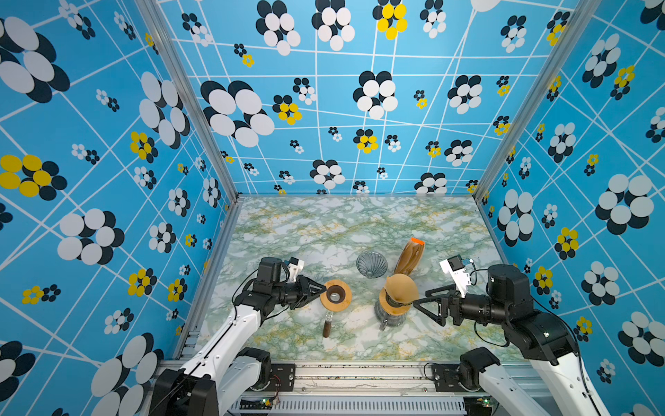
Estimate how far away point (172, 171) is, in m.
0.826
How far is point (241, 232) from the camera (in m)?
1.097
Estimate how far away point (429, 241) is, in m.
1.061
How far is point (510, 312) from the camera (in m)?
0.495
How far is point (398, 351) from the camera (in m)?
0.802
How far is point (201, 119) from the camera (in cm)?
94.4
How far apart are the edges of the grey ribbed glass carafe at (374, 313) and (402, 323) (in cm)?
9.4
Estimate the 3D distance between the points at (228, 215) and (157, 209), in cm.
45.9
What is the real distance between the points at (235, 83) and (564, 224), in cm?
115.4
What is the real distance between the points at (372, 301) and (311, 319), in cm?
21.9
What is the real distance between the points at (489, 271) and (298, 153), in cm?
84.7
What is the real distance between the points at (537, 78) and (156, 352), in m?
1.487
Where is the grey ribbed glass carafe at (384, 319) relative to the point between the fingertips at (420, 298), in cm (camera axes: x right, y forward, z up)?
-6.5, 14.8, -11.1
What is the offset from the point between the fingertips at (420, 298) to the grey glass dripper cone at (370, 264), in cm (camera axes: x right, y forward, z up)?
-9.0, 30.5, 3.0
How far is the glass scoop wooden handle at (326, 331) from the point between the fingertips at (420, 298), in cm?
32.5
